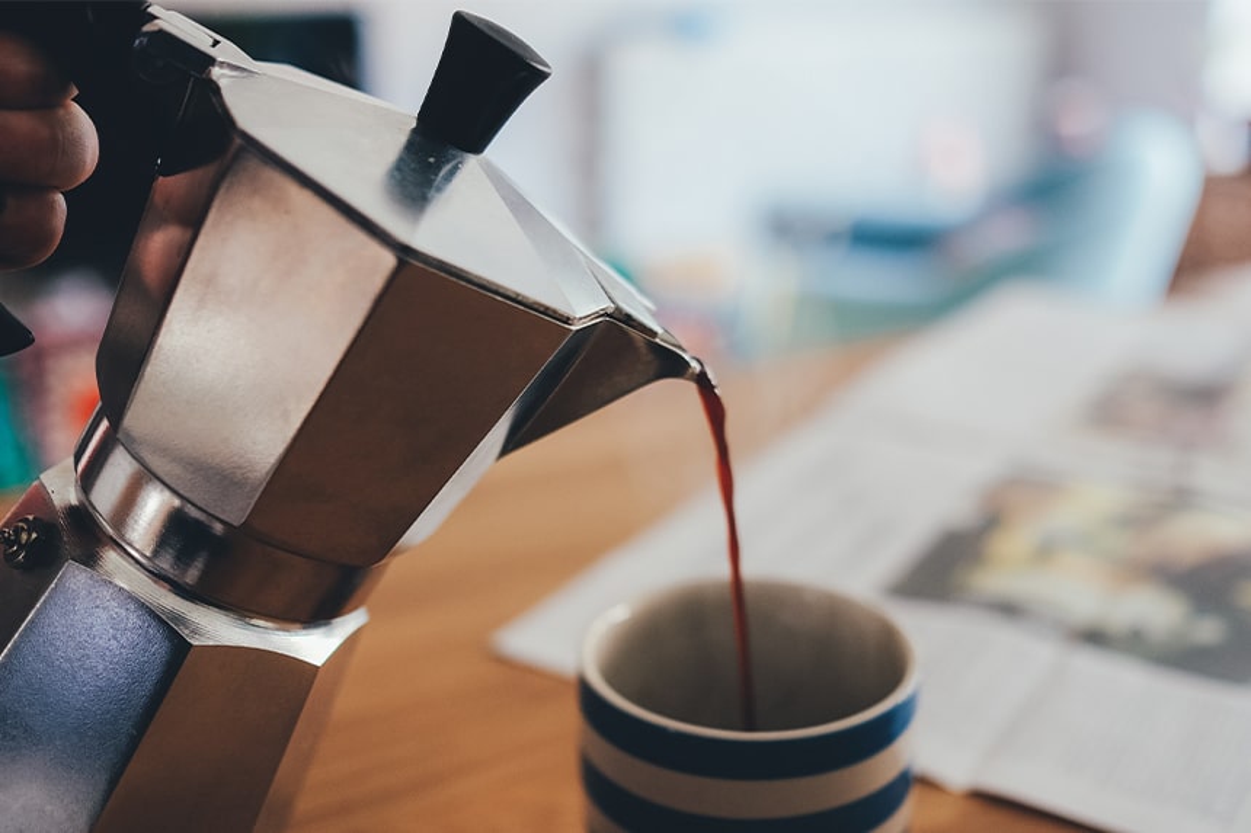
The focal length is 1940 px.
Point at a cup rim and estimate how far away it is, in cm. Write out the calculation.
Position in the image: (741, 736)
Edges: (581, 660), (915, 678)
Size in the image = sqrt((915 - 581)**2 + (678 - 660)**2) = 334 px
True size ~ 8.0 cm
Depth = focal length * true size / size in the image = 1940 * 8.0 / 334 = 46.5 cm
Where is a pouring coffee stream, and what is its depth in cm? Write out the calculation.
Position in the image: (730, 544)
Edges: (701, 364), (754, 730)
Size in the image = sqrt((754 - 701)**2 + (730 - 364)**2) = 370 px
True size ~ 9.4 cm
Depth = focal length * true size / size in the image = 1940 * 9.4 / 370 = 49.3 cm
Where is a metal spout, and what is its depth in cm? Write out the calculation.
Position in the image: (598, 377)
Edges: (501, 452), (672, 337)
Size in the image = sqrt((672 - 501)**2 + (452 - 337)**2) = 206 px
True size ~ 4.7 cm
Depth = focal length * true size / size in the image = 1940 * 4.7 / 206 = 44.3 cm
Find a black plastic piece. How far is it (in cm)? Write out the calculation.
Position in the image: (479, 83)
Edges: (444, 141), (508, 31)
Size in the image = sqrt((508 - 444)**2 + (141 - 31)**2) = 127 px
True size ~ 2.8 cm
Depth = focal length * true size / size in the image = 1940 * 2.8 / 127 = 42.8 cm
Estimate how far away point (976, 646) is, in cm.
60.3
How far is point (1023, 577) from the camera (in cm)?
65.1
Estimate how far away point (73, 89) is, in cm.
43.7
